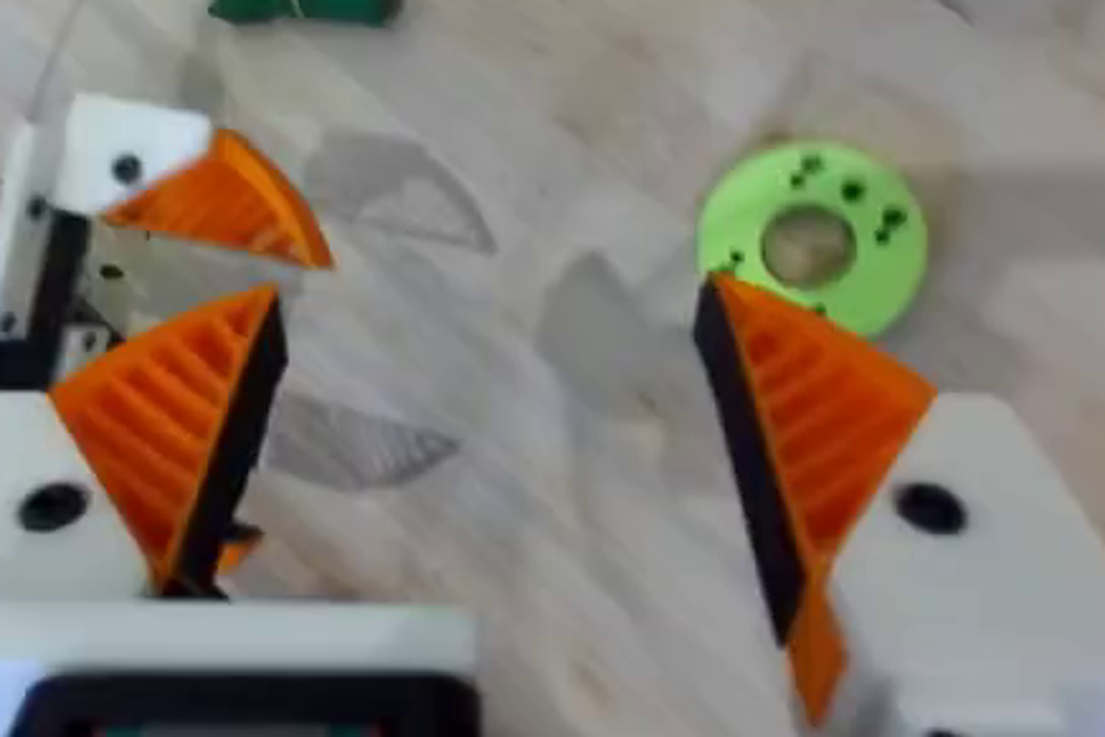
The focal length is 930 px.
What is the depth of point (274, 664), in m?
0.11
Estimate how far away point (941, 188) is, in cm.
38.2
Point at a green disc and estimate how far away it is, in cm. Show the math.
Pixel: (809, 178)
Edges: (717, 186), (924, 268)
Size in the image = √((924 − 717)² + (268 − 186)²) = 223 px
Real size ≈ 8.7 cm
Distance = focal length × real size / size in the image = 930 × 8.7 / 223 = 36.3 cm
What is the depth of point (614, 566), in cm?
43.7
